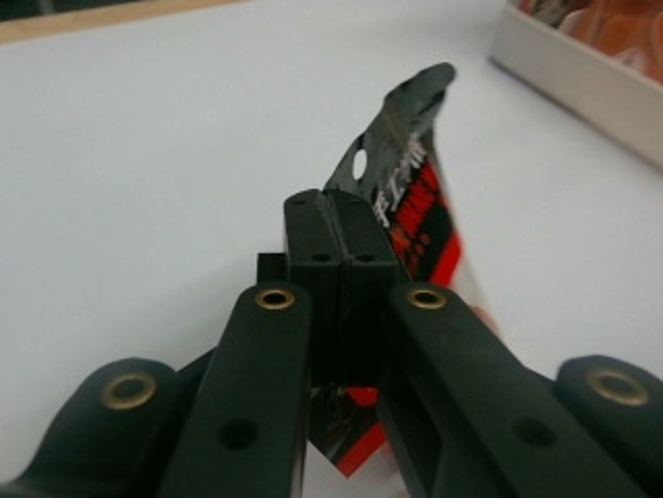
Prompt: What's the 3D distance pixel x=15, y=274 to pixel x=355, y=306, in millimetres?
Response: About 192mm.

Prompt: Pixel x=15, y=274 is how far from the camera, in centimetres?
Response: Maybe 20.2cm.

